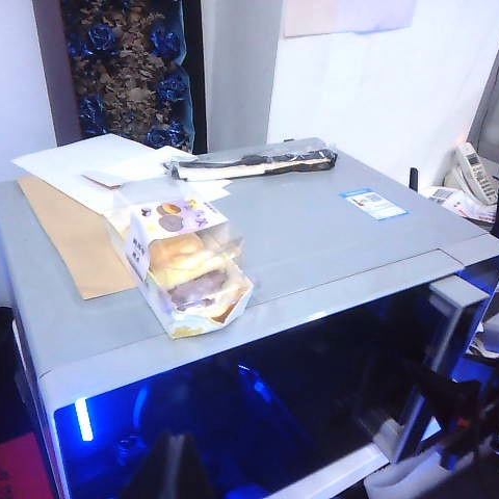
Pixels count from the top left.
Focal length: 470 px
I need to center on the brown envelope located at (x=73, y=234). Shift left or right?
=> left
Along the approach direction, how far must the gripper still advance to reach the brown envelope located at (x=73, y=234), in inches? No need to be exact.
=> 12 in
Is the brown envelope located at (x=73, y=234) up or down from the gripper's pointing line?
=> down
